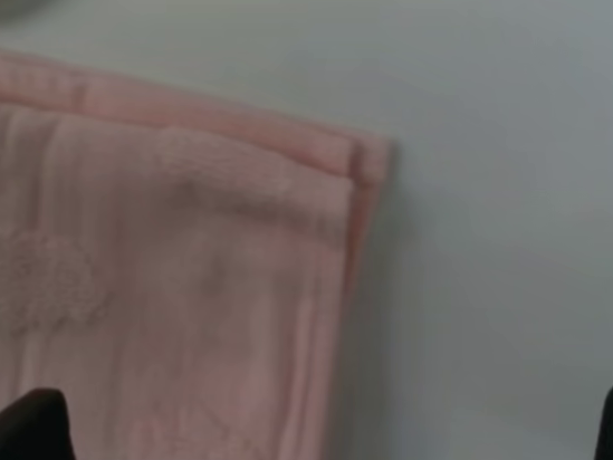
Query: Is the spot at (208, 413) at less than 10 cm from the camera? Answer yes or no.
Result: no
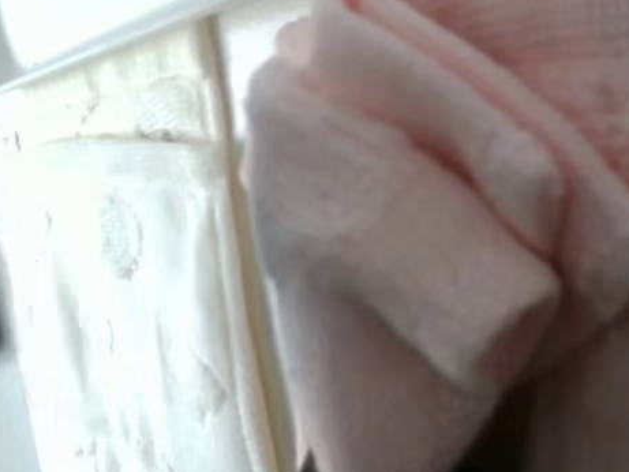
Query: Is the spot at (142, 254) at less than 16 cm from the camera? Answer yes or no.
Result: no
